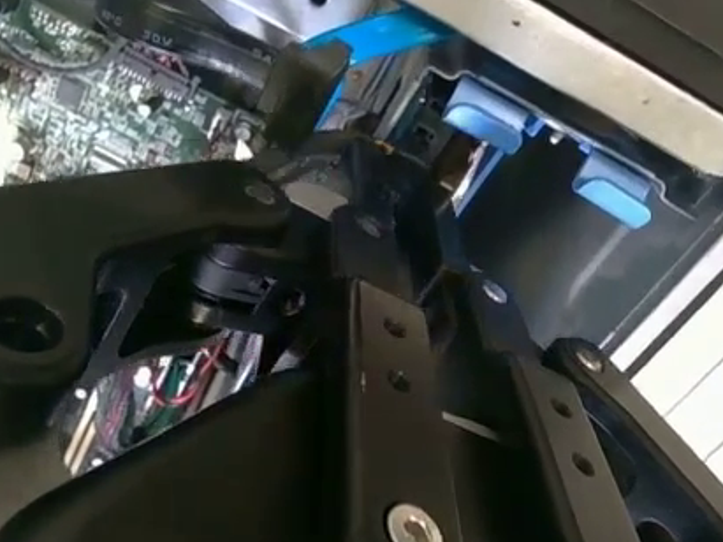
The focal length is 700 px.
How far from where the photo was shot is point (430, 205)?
0.490 feet

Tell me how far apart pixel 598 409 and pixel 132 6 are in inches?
3.77

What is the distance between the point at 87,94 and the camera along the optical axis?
0.29 metres

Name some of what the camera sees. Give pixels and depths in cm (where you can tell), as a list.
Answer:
- flat blue disk wire (373, 36)
- black connector (438, 120): 14.8 cm

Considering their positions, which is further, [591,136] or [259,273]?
[591,136]

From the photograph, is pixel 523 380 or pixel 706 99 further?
pixel 706 99

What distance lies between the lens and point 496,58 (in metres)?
0.14

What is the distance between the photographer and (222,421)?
0.257 ft

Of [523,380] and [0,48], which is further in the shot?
[0,48]

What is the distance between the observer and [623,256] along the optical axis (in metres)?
0.17

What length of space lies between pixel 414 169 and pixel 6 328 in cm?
10.3

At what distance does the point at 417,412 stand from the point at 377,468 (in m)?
0.01

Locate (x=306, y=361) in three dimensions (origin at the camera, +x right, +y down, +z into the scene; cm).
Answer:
(-0.8, 1.3, 10.1)

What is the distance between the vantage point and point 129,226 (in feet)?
0.29

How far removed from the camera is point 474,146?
0.497 feet

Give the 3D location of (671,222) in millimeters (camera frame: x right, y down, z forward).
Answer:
(69, -11, 155)

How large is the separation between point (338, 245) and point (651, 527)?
61mm

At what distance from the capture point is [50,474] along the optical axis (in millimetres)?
69
